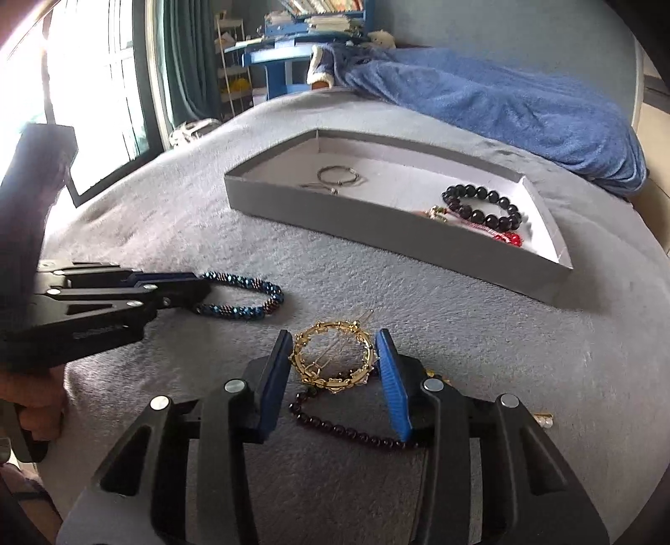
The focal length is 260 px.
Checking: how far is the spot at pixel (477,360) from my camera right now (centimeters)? Approximately 12.0 cm.
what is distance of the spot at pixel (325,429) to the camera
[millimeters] The spot at pixel (325,429) sits about 98 mm away.
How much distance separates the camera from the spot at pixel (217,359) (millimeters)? Approximately 122 mm.
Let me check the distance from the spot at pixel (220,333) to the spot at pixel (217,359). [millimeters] They're about 16 mm apart.
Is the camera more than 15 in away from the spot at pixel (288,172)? nope
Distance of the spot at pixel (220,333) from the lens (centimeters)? It's about 13.3 cm away.
